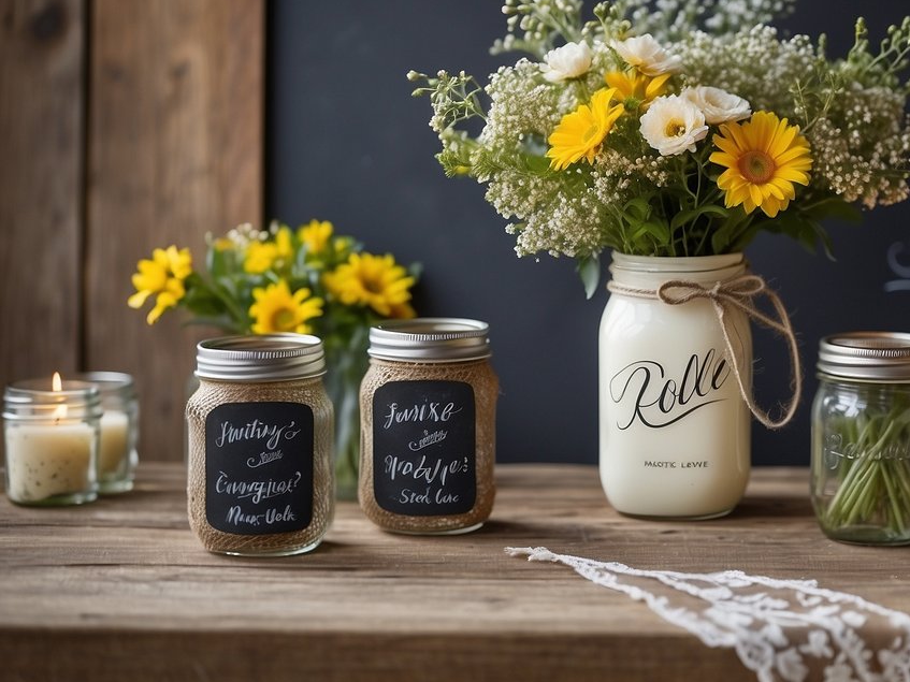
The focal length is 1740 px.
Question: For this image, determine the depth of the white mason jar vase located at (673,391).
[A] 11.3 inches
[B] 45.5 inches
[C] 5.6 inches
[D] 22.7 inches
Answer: B

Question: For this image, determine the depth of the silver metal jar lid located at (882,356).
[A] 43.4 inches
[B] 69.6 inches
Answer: A

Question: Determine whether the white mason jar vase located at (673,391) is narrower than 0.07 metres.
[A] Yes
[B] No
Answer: B

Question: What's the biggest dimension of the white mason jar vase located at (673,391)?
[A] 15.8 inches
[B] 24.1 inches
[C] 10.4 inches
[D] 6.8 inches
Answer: D

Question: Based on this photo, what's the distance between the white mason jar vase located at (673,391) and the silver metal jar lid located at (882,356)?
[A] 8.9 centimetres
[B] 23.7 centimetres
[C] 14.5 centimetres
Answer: C

